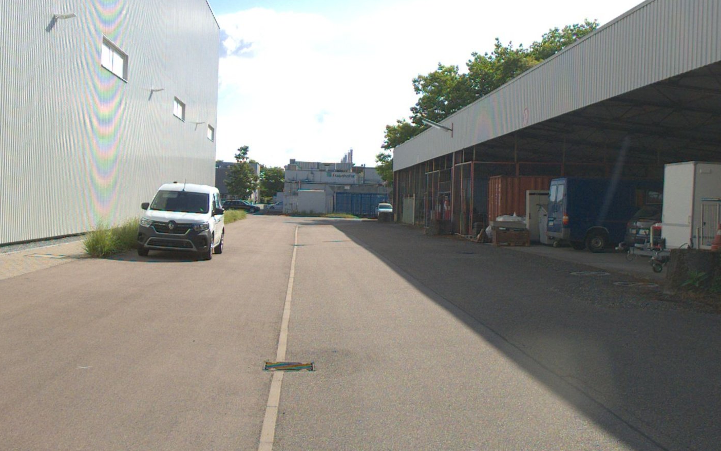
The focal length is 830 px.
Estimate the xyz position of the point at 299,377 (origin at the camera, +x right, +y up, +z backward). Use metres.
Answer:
(-0.57, -1.34, -7.69)

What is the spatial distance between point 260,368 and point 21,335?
9.13ft

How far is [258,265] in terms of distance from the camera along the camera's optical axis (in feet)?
64.5

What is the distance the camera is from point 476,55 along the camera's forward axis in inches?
3057

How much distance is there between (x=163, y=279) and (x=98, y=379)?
8537 mm

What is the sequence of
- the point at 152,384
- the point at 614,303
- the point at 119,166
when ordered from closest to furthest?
the point at 152,384, the point at 614,303, the point at 119,166

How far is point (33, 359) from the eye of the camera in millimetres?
7621

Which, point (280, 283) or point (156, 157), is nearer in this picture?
point (280, 283)

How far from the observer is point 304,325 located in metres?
10.8

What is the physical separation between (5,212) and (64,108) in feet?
17.6

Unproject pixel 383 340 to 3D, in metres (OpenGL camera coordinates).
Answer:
(0.26, -1.25, -9.53)

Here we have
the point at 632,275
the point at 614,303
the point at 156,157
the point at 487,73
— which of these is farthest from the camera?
the point at 487,73

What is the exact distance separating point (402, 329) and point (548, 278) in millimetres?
7444

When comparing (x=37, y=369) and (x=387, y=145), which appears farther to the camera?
(x=387, y=145)

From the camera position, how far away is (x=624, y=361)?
819cm

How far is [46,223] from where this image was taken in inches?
887

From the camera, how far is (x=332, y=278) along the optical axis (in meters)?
17.2

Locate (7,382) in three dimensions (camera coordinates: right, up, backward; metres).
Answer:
(-2.87, -1.22, -6.67)

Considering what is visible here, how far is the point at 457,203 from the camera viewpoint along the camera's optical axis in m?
40.4

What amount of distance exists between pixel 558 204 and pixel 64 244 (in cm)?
1544

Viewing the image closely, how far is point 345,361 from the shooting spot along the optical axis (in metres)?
8.40

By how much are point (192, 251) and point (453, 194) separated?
73.5ft

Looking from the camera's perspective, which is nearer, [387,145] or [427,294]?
[427,294]
